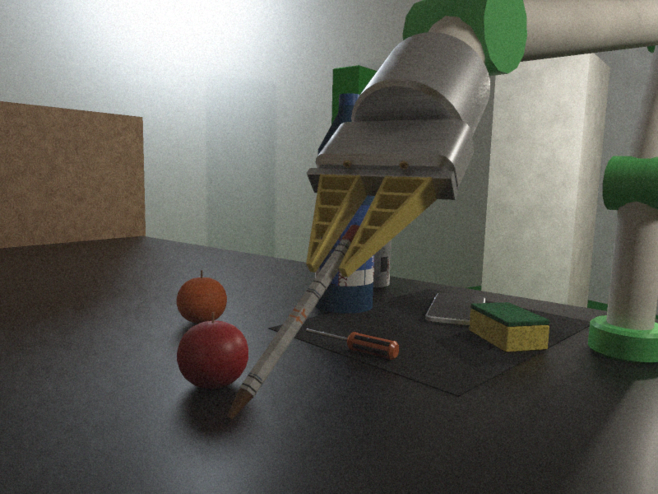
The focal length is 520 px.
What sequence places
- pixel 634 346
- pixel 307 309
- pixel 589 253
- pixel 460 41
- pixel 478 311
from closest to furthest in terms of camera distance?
pixel 307 309, pixel 460 41, pixel 634 346, pixel 478 311, pixel 589 253

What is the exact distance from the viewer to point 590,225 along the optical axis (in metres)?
2.02

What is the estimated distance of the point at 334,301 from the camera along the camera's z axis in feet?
2.46

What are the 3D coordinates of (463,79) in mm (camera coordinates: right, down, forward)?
(78, -97, 303)

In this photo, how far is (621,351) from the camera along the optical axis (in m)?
0.58

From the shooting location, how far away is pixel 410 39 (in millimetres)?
329

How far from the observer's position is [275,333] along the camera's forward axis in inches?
25.77

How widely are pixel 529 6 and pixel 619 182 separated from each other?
10.34 inches

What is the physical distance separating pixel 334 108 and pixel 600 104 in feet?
3.32

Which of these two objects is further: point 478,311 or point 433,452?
point 478,311

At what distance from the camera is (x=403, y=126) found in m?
0.30

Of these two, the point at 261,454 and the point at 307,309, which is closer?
the point at 307,309

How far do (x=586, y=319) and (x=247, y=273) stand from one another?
1.977ft

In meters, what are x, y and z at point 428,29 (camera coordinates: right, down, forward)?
(0.072, -0.157, 0.377)

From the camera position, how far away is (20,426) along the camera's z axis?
0.40m

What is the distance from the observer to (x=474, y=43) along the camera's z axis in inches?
13.73

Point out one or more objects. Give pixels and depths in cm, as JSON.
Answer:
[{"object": "pencil", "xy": [290, 327], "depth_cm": 22.6}, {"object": "sponge", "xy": [509, 327], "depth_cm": 59.4}, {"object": "screwdriver", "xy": [367, 344], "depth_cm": 57.0}, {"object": "phone", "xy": [452, 309], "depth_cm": 75.6}]

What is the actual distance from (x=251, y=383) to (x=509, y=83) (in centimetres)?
193.7
